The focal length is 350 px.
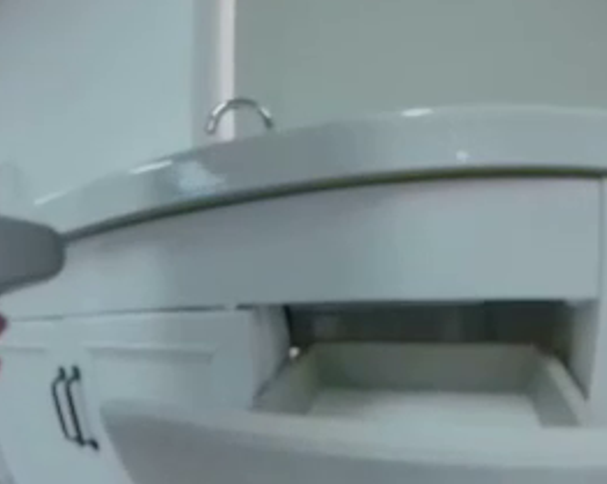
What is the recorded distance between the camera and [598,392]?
20.1 cm

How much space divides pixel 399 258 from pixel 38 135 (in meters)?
1.46

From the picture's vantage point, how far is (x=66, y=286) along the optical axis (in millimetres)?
406

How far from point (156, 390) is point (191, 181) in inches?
8.93

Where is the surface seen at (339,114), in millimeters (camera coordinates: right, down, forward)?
(93, -351, 975)

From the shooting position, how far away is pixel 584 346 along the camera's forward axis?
0.23 meters

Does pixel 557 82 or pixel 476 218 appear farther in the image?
pixel 557 82

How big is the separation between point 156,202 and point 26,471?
24.60 inches

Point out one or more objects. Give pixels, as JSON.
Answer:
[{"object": "drawer", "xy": [513, 457]}]

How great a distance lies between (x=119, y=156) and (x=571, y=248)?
1110 mm

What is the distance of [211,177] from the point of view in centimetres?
30.9

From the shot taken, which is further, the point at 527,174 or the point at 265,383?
the point at 265,383

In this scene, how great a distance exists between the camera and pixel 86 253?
0.39 metres

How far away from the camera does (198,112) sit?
949 mm

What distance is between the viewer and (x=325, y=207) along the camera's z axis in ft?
0.95

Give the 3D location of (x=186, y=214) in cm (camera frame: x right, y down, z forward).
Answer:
(-11.1, -2.9, 33.7)

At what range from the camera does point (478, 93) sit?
847 millimetres

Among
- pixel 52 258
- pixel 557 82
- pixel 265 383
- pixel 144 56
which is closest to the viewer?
pixel 52 258
